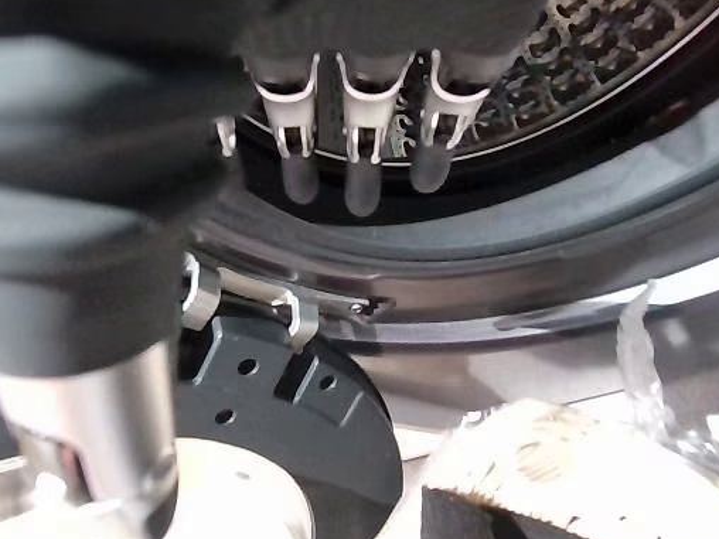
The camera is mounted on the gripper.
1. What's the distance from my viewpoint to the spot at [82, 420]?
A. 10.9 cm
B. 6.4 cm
B
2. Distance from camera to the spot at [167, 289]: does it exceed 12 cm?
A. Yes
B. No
B
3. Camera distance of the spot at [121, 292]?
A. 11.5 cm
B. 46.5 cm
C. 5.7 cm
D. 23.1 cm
C
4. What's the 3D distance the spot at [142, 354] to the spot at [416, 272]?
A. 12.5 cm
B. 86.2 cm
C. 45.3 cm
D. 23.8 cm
D
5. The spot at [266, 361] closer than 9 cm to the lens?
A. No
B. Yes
A
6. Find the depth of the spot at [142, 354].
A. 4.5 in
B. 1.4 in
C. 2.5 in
C
